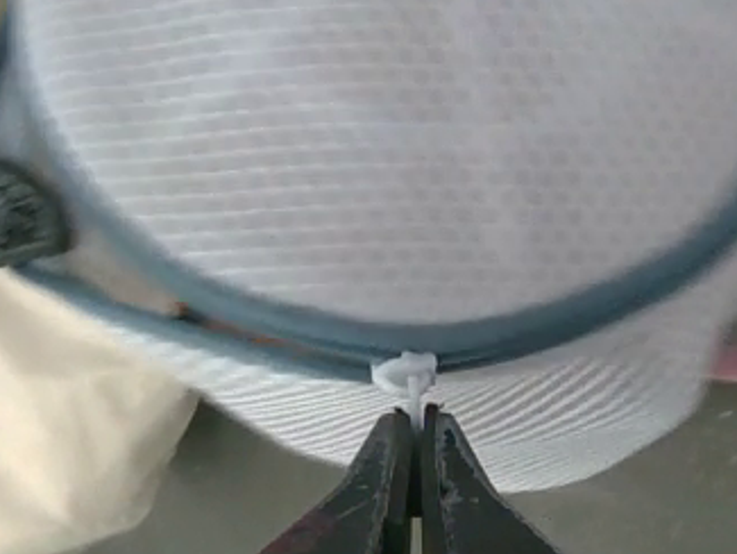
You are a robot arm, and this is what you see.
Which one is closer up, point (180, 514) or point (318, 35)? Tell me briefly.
The closer one is point (318, 35).
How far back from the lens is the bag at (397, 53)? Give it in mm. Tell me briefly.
I'd estimate 155 mm.
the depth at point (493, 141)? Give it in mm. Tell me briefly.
152 mm or so.
